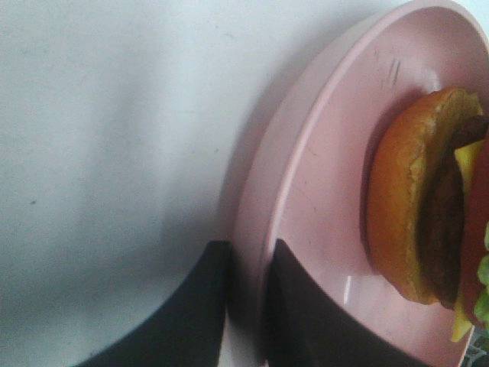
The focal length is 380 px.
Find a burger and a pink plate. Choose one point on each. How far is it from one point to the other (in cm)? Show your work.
Burger: at (429, 194), depth ~ 15.7 cm
Pink plate: at (302, 198), depth ~ 14.6 cm
Gap in the image plane ~ 5.3 cm
Depth gap = 15.7 - 14.6 = 1.1 cm
Distance = sqrt(gap in the image plane**2 + depth gap**2) = sqrt(5.3**2 + 1.1**2) = 5.4 cm
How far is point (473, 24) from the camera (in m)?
0.153
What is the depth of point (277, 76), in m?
0.142
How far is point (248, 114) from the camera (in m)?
0.134
